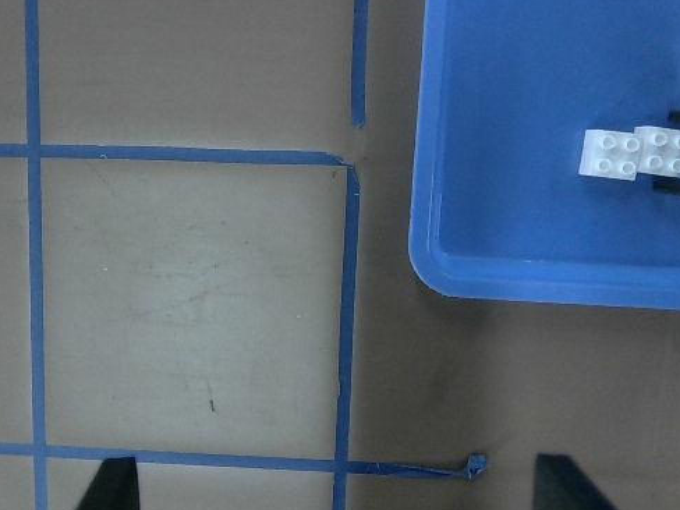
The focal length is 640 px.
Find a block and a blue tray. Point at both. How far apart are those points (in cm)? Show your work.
Block: pixel (609, 151), depth: about 44.5 cm
Blue tray: pixel (578, 18), depth: about 45.4 cm
Gap in the image plane: about 9.6 cm
Depth gap = 45.4 - 44.5 = 0.9 cm
Distance = sqrt(gap in the image plane^2 + depth gap^2) = sqrt(9.6^2 + 0.9^2) = 9.6 cm
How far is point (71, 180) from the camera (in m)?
0.49
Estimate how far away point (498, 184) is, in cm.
47.2
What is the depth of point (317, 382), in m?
0.50
